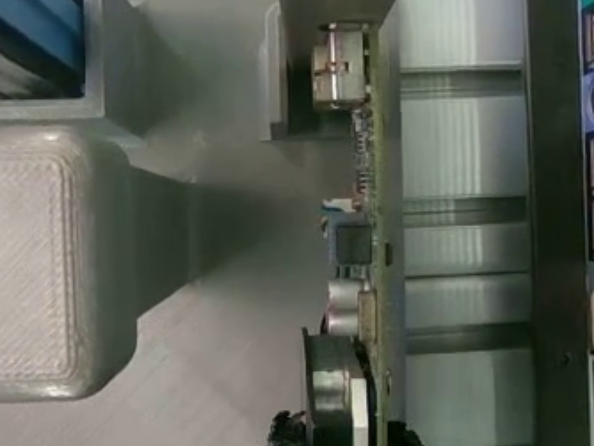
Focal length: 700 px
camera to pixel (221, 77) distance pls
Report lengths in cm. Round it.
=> About 21cm from the camera.
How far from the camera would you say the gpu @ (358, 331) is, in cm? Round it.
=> Approximately 15cm.
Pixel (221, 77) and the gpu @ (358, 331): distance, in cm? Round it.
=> It comes to 10cm.
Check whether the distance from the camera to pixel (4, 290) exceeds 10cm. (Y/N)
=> N
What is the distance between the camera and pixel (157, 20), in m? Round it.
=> Around 0.21m.
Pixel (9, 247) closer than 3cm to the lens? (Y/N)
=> N
